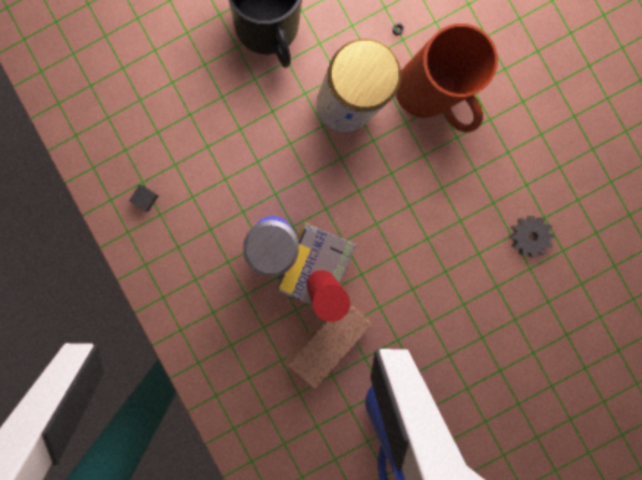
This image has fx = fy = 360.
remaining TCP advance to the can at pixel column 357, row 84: 29.0 centimeters
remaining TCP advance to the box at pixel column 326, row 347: 24.2 centimeters
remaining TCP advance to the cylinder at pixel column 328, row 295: 19.5 centimeters
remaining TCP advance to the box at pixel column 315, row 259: 27.6 centimeters
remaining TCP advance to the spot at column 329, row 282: 20.8 centimeters
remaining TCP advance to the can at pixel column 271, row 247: 20.3 centimeters
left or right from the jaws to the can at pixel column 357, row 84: right
